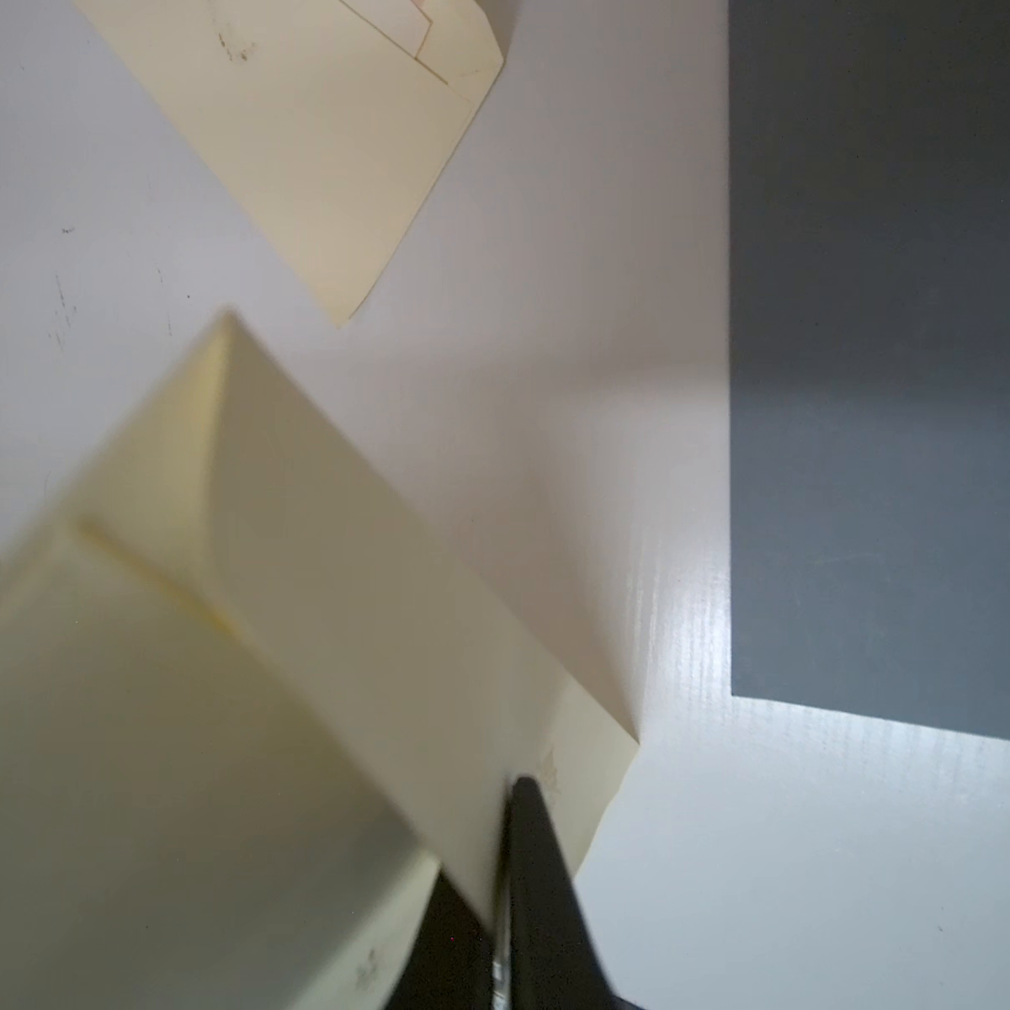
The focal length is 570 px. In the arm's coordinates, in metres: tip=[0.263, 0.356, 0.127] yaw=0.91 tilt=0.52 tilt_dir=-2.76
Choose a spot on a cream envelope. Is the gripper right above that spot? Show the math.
Cream envelope: at (322, 99)
Where the gripper would land: (498, 817)
Error right in the picture: about -0.136 m
Error up in the picture: about 0.165 m
Picture right, in the arm's axes = (cos(yaw), sin(yaw)) = (cos(0.91), sin(0.91)) = (0.614, 0.790)
Picture up, in the arm's axes = (-sin(yaw), cos(yaw)) = (-0.790, 0.614)
Move = error right * picture right + error up * picture up = -0.136 * (0.614, 0.790) + 0.165 * (-0.790, 0.614) = (-0.214, -0.006) m
Goal = tip + move = (0.263, 0.356) + (-0.214, -0.006) = (0.049, 0.350) m
Distance to move = sqrt((-0.214)^2 + (-0.006)^2) = 0.214 m
Lined up (within 0.02 m)? 0.214 >= 0.02, so no
